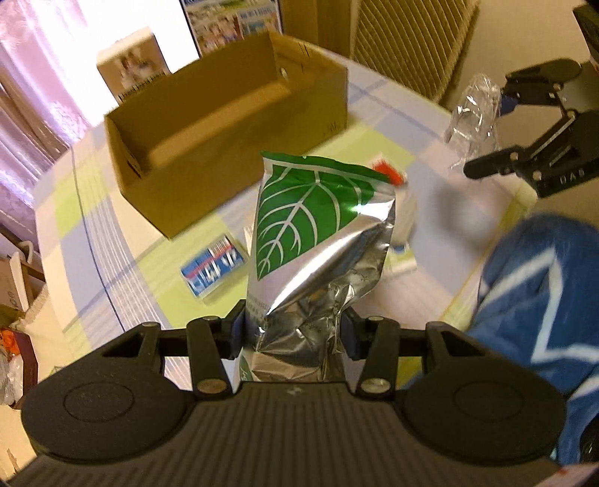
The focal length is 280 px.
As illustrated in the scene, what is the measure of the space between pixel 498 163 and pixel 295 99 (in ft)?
0.845

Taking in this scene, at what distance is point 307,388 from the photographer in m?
0.061

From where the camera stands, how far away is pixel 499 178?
0.373 metres

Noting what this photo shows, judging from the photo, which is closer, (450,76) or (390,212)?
(390,212)

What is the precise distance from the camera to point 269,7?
475 mm

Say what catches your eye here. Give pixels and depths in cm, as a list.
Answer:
- packet (476, 120): 18.2 cm

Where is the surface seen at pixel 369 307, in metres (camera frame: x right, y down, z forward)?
(0.084, 0.079, 0.317)

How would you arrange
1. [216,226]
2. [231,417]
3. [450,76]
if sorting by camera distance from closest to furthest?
1. [231,417]
2. [216,226]
3. [450,76]

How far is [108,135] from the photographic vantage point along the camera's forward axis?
0.318 metres

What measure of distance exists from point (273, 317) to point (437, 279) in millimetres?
281

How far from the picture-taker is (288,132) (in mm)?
372

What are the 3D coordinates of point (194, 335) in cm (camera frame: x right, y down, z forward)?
(-3.5, 3.2, 8.6)

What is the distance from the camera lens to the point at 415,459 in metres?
0.036

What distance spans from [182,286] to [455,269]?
0.369 metres

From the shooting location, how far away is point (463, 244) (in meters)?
0.337

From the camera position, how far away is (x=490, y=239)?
33.3 centimetres

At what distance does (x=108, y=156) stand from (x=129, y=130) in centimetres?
14.5

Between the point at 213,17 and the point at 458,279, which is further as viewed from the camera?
the point at 213,17
